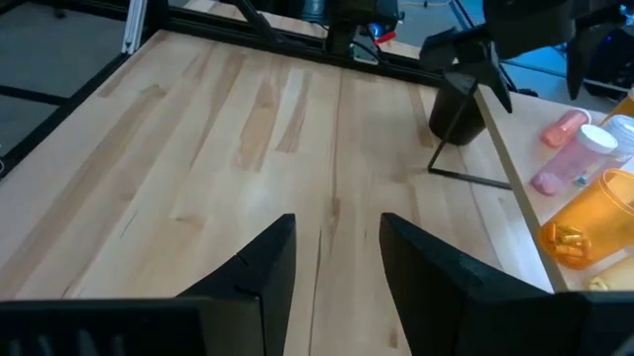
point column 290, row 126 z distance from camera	0.509 m
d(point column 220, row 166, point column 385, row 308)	0.266 m
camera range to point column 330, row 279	0.346 m
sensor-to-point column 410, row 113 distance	0.595 m
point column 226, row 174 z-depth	0.419 m
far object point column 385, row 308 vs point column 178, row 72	point column 178, row 72
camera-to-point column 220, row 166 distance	0.427 m
